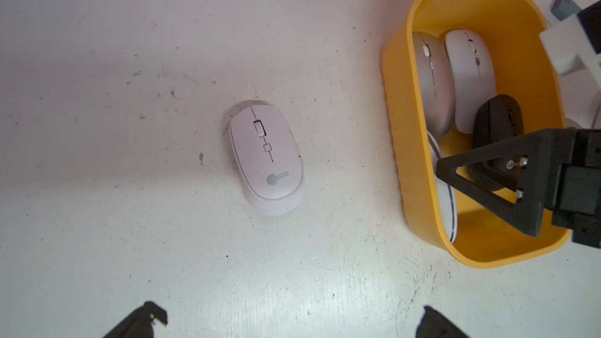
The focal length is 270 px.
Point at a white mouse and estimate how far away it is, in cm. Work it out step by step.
Location: (268, 159)
Endpoints: (253, 105), (283, 213)
Size in the image = √((283 − 253)² + (213 − 105)²) = 112 px
Actual size ≈ 9.9 cm
Distance = focal length × actual size / size in the image = 270 × 9.9 / 112 = 23.9 cm
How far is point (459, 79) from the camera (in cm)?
29.2
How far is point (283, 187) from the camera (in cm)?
24.4
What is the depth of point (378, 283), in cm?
28.6
